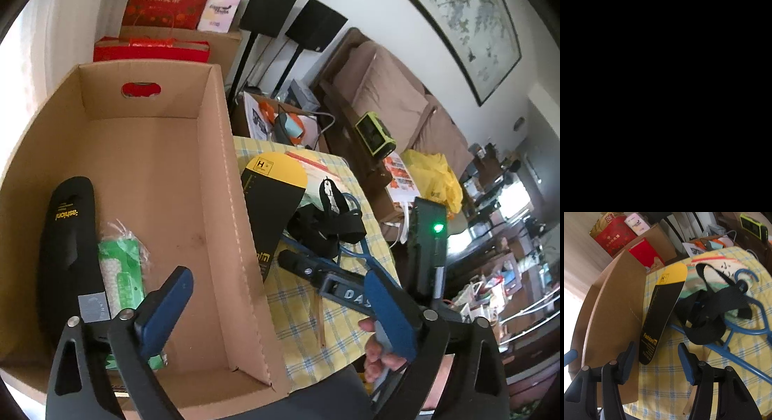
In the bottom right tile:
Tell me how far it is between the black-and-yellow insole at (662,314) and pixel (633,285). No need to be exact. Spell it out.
one hundred twenty-four millimetres
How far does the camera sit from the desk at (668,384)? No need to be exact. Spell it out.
one hundred thirty-seven millimetres
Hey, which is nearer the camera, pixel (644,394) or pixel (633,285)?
pixel (644,394)
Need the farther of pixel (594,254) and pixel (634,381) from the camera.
pixel (594,254)
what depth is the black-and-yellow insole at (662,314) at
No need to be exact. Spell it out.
one hundred sixty-seven millimetres
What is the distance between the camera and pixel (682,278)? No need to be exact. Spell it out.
one hundred fifty-eight millimetres
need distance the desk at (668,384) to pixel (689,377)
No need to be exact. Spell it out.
ninety-eight millimetres
